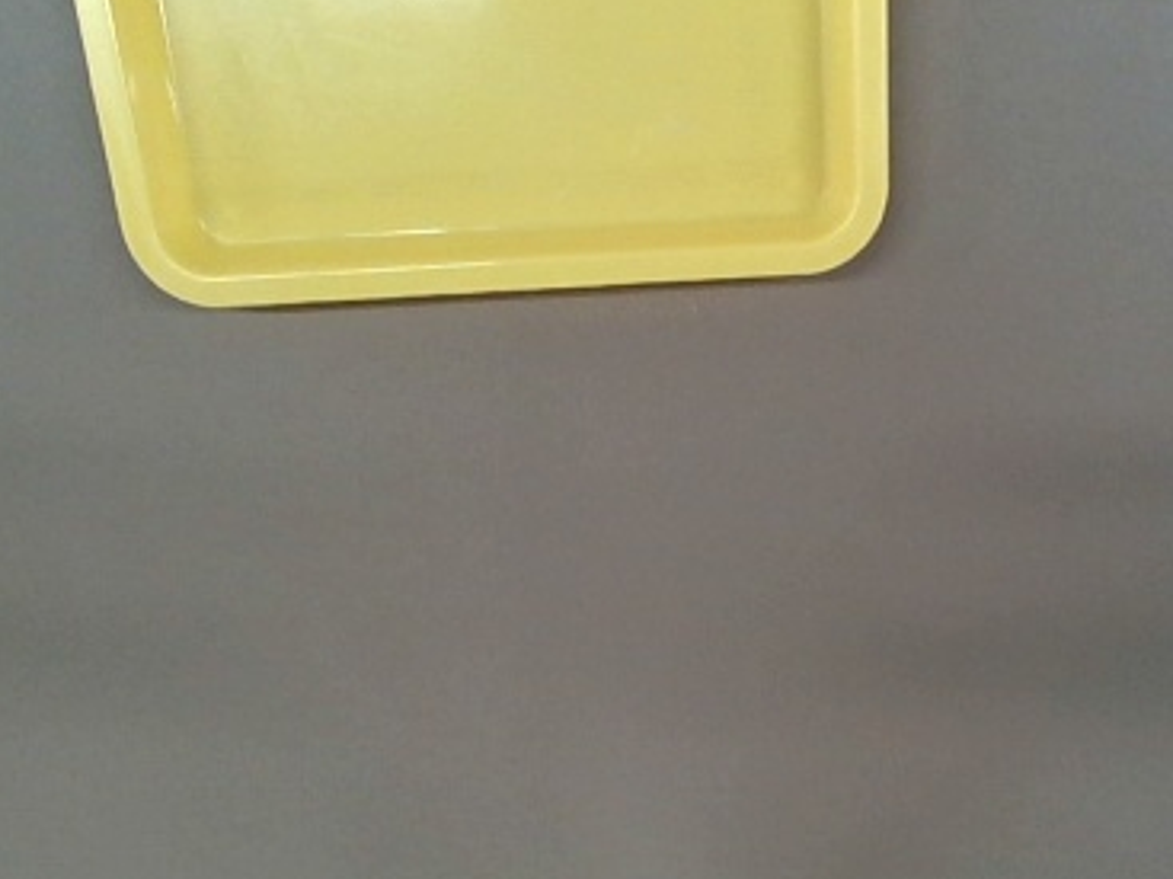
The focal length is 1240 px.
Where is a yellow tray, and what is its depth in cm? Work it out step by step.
Location: (433, 33)
Edge pixels: (84, 41), (883, 41)
Apparent span = 883 − 84 = 799 px
Real span ≈ 33.4 cm
Distance from the camera = focal length × real span / apparent span = 1240 × 33.4 / 799 = 51.8 cm
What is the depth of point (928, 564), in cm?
62.7
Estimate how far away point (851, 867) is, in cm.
68.6
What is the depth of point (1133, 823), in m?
0.683
